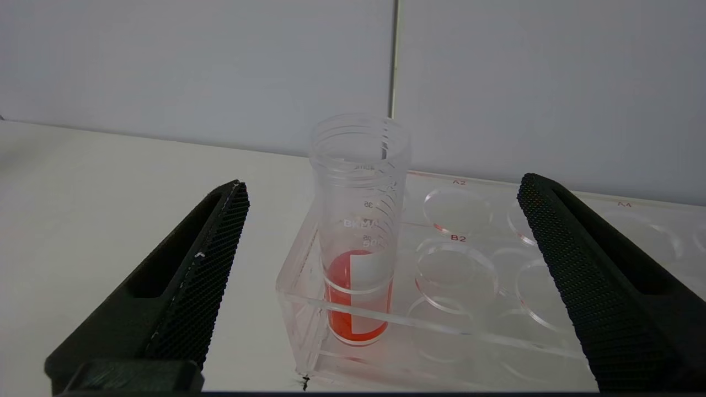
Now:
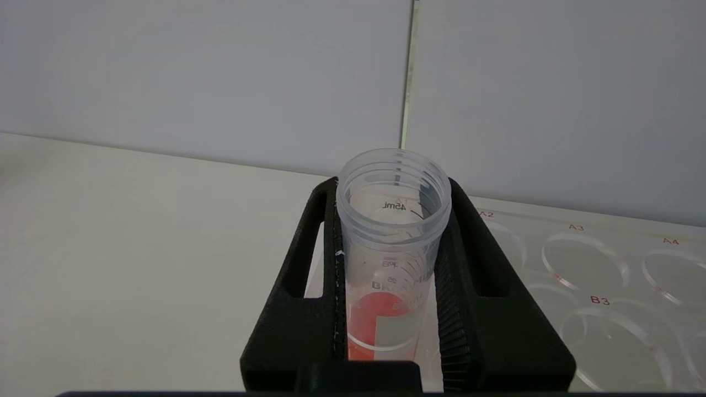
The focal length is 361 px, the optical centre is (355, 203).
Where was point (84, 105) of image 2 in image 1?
[90, 93]
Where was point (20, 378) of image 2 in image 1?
[39, 335]
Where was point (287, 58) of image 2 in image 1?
[280, 45]
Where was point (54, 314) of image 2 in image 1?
[67, 282]
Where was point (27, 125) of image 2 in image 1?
[35, 114]
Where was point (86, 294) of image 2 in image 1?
[95, 264]
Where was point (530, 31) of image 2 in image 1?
[505, 16]
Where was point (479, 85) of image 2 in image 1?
[459, 69]
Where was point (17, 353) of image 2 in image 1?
[35, 314]
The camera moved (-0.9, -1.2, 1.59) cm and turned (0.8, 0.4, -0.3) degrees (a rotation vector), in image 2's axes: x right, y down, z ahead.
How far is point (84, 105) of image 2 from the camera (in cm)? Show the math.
Match in image 1: (90, 93)
Lens distortion: small
Corrected for the turn = (90, 93) rotated by (-0.8, -0.4, 0.3) degrees = (88, 97)
Parallax in y = 97 - 105 = -8 px, too small to triangulate
Depth ≈ 30.1 cm
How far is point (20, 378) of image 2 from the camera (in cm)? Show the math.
Match in image 1: (39, 335)
Lens distortion: small
Corrected for the turn = (39, 335) rotated by (-0.8, -0.4, 0.3) degrees = (32, 340)
Parallax in y = 340 - 378 = -38 px
Pixels from centre = 340 - 203 = 137 px
Depth = (focal length * move down - pixels from centre * move ahead) / parallax = (361 * (-1.2) - 137 * 1.59) / (-38) = (-433.2 - 217.83) / (-38) = -651.03 / (-38) = 17.1 cm
